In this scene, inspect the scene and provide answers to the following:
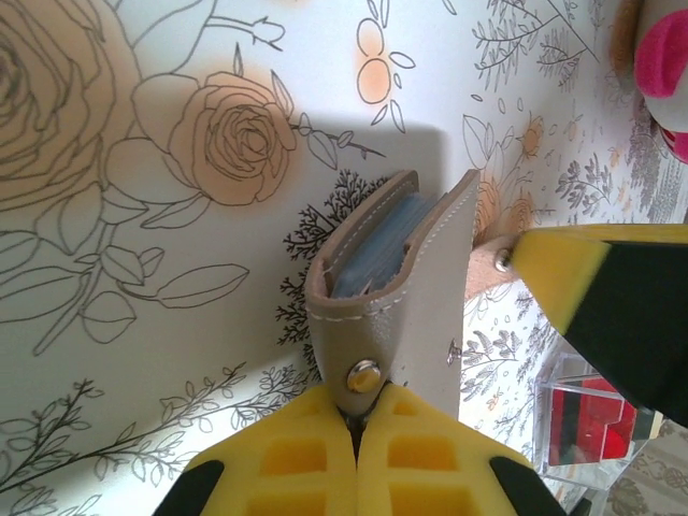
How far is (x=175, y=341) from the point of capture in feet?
0.284

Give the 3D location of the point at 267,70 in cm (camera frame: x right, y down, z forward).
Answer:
(-1.7, -3.9, 8.7)

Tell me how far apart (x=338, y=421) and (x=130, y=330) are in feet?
0.140

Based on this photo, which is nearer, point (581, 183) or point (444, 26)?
point (444, 26)

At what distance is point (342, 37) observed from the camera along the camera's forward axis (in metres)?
0.098

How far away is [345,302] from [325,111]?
53 mm

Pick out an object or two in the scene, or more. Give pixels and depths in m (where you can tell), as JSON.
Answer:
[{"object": "credit cards", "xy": [371, 256], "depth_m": 0.096}, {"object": "half-open holder", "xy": [430, 289]}]

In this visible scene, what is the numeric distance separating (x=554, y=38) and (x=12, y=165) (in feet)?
0.638

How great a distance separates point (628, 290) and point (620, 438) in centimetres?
21.9

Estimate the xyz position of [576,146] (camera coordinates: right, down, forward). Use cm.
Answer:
(12.3, -6.0, 22.3)

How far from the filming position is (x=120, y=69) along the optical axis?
0.224 ft

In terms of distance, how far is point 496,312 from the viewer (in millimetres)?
198

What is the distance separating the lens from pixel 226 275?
9.1 centimetres

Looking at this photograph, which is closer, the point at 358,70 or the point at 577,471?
the point at 358,70

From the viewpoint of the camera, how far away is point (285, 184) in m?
0.097

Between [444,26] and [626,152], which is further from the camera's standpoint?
[626,152]

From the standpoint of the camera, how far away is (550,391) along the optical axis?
0.270 metres

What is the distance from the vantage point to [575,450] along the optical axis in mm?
292
